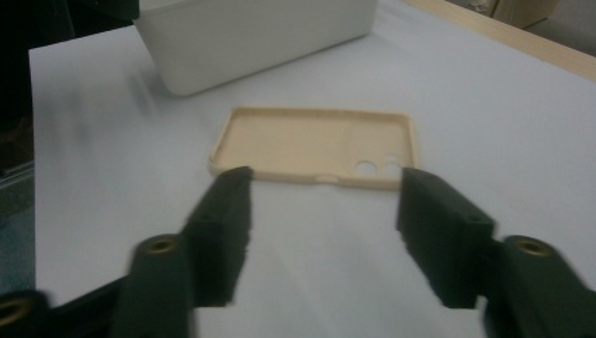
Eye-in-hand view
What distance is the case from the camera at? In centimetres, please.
26.7
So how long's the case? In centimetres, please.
17.0
